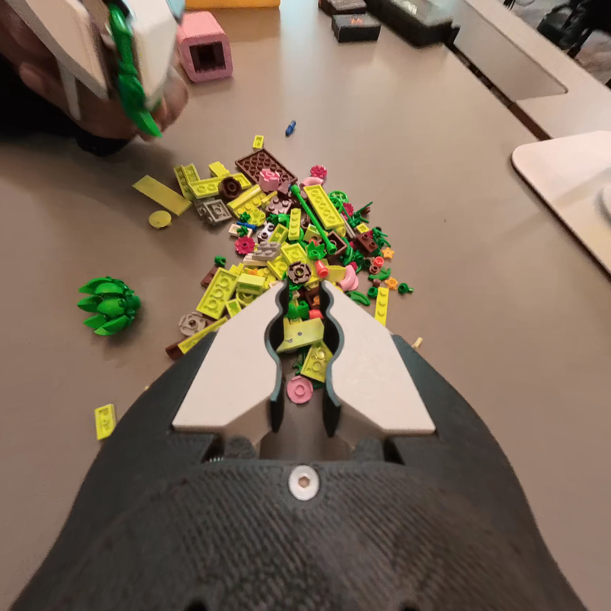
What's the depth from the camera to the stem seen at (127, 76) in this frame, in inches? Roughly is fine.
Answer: 4 in.
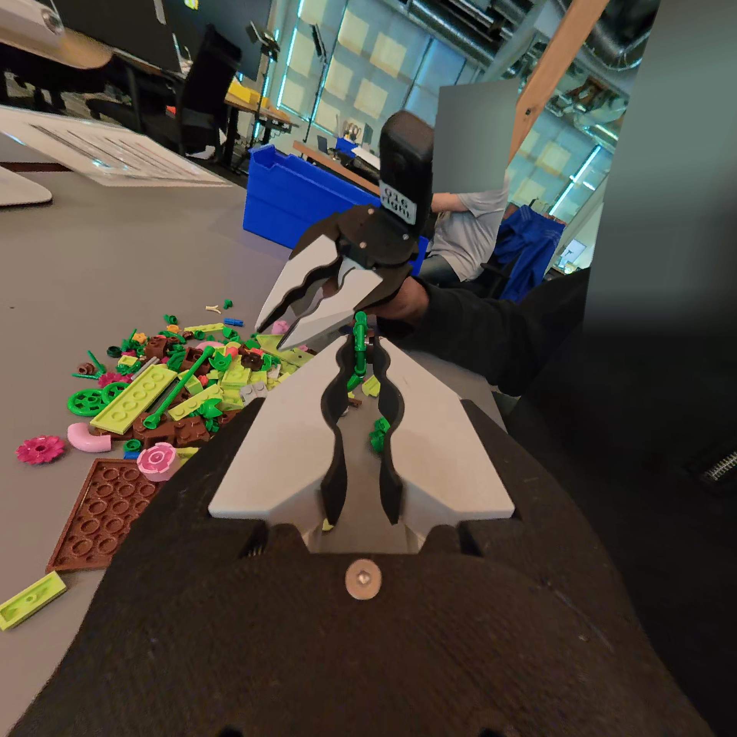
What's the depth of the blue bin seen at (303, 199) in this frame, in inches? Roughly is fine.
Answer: 17 in.
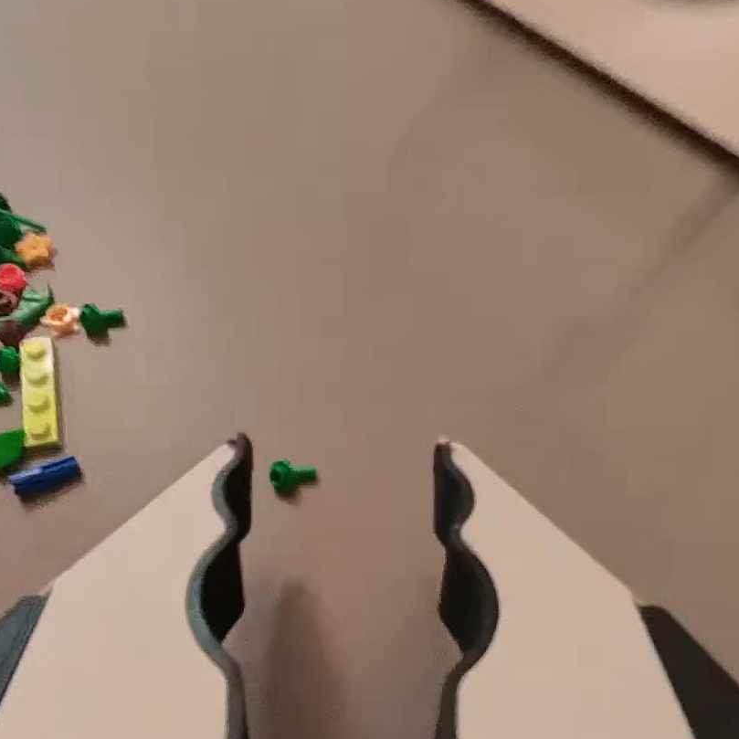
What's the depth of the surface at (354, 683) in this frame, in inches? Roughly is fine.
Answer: 6 in.
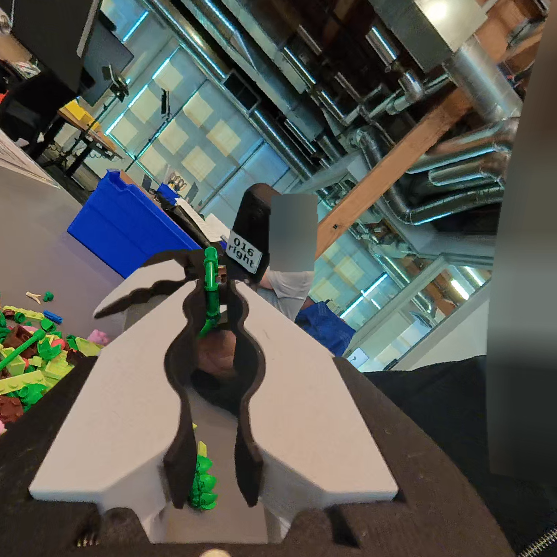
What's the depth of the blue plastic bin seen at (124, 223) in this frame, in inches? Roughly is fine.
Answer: 20 in.
